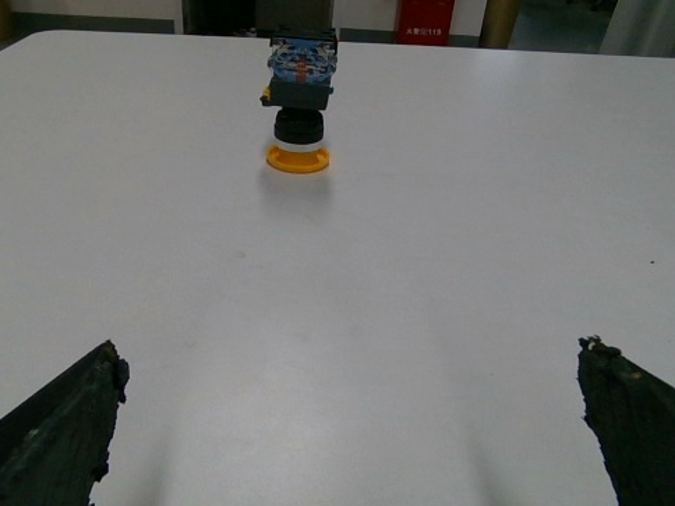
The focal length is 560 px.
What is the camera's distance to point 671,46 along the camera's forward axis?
4.176ft

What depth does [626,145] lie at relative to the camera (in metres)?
0.432

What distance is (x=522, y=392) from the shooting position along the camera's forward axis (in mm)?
202

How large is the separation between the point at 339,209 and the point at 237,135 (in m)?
0.123

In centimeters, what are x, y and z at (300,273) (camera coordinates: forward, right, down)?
(25.4, -1.7, 0.9)

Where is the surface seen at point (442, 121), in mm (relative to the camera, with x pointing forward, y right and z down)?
(448, 83, -104)

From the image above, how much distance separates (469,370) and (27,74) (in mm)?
473

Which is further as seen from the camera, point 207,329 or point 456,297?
point 456,297

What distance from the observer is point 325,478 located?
16.5cm

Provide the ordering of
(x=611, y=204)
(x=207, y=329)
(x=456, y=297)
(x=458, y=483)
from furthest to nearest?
1. (x=611, y=204)
2. (x=456, y=297)
3. (x=207, y=329)
4. (x=458, y=483)

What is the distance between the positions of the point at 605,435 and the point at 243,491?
103 mm

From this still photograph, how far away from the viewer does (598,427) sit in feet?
0.320

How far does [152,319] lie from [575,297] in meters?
0.184

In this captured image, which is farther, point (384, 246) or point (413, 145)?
point (413, 145)

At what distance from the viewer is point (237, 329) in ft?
0.714

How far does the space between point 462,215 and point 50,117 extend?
0.307m

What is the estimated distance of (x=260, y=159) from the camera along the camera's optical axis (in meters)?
0.359

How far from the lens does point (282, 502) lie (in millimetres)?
157

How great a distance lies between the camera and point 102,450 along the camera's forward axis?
0.089 metres

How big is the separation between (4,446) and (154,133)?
13.70 inches

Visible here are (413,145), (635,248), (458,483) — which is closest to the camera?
(458,483)

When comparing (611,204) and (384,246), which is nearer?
(384,246)

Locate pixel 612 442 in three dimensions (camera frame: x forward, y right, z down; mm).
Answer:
(94, 45, 31)
